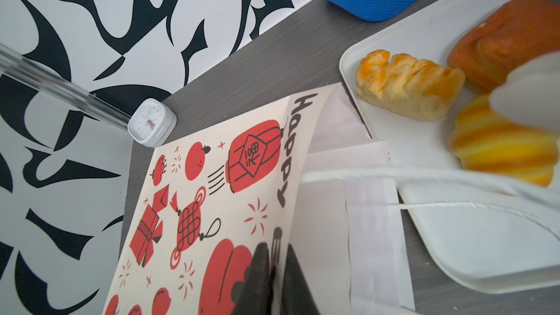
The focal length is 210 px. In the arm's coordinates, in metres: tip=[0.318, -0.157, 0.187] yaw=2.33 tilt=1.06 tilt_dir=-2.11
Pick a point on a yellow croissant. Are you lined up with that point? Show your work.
Yellow croissant: pixel (497, 146)
Where the gripper would land, going straight down: (337, 264)
Offset right in the picture ≈ 0.157 m
Offset up in the picture ≈ 0.080 m
Picture right, in the arm's axes = (cos(yaw), sin(yaw)) = (cos(2.33), sin(2.33)) = (-0.688, 0.725)
Picture up, in the arm's axes = (-sin(yaw), cos(yaw)) = (-0.725, -0.688)
Move = offset right × picture right + offset up × picture up = 0.157 × (-0.688, 0.725) + 0.080 × (-0.725, -0.688) = (-0.166, 0.059) m
Target = tip + move = (0.318, -0.157) + (-0.166, 0.059) = (0.152, -0.098) m
Distance to move = √((-0.166)² + 0.059²) = 0.176 m
Lined up (within 0.02 m)? 0.176 ≥ 0.02, so no
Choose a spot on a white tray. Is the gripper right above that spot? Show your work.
White tray: pixel (497, 253)
Where the gripper would land, going straight down: (337, 264)
Offset right in the picture ≈ 0.140 m
Offset up in the picture ≈ 0.005 m
Picture right, in the arm's axes = (cos(yaw), sin(yaw)) = (cos(2.33), sin(2.33)) = (-0.688, 0.725)
Picture up, in the arm's axes = (-sin(yaw), cos(yaw)) = (-0.725, -0.688)
Move = offset right × picture right + offset up × picture up = 0.140 × (-0.688, 0.725) + 0.005 × (-0.725, -0.688) = (-0.100, 0.098) m
Target = tip + move = (0.318, -0.157) + (-0.100, 0.098) = (0.218, -0.059) m
Distance to move = √((-0.100)² + 0.098²) = 0.140 m
Lined up (within 0.02 m)? 0.140 ≥ 0.02, so no
